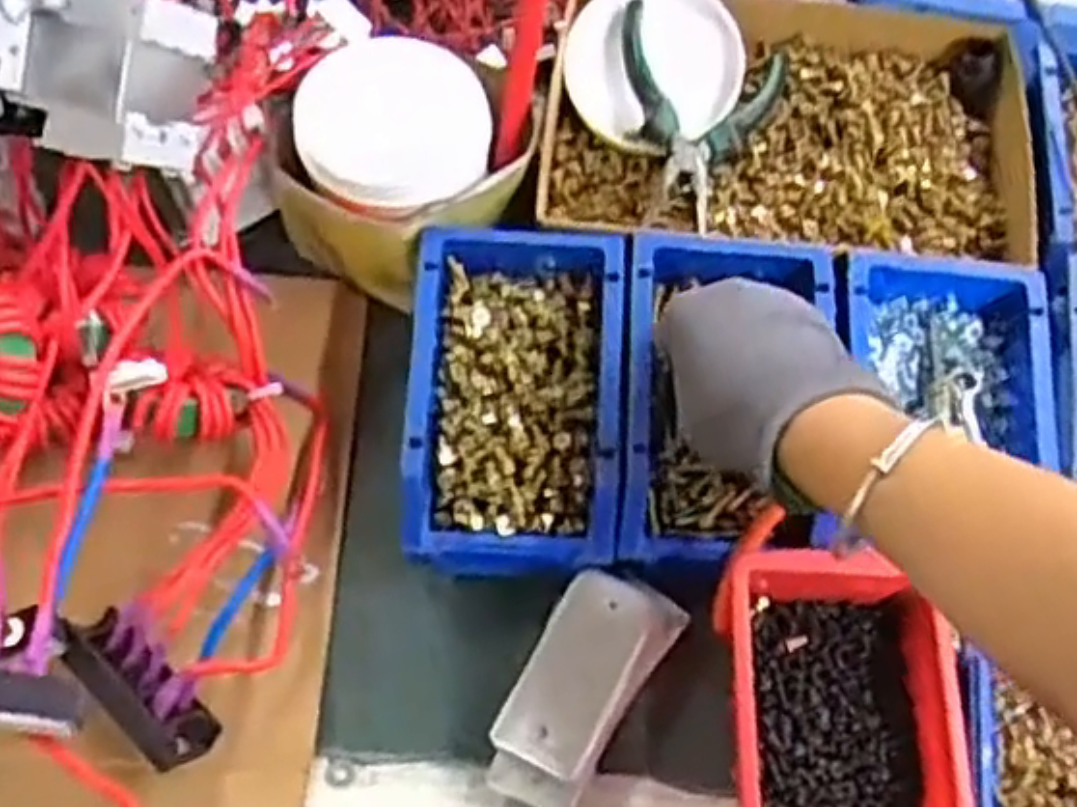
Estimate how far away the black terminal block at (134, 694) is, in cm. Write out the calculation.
Edge pixels: (62, 619), (189, 762)
Actual size: about 8.5 cm
Size in pixels = sqrt((189 - 62)^2 + (762 - 619)^2) = 191 px
Focal length: about 1210 px
Depth = focal length * actual size / size in pixels = 1210 * 8.5 / 191 = 53.8 cm
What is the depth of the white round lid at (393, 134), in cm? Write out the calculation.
Edge pixels: (292, 124), (494, 124)
Actual size: about 10.1 cm
Size in pixels = 494 - 292 = 202 px
Depth = focal length * actual size / size in pixels = 1210 * 10.1 / 202 = 60.5 cm
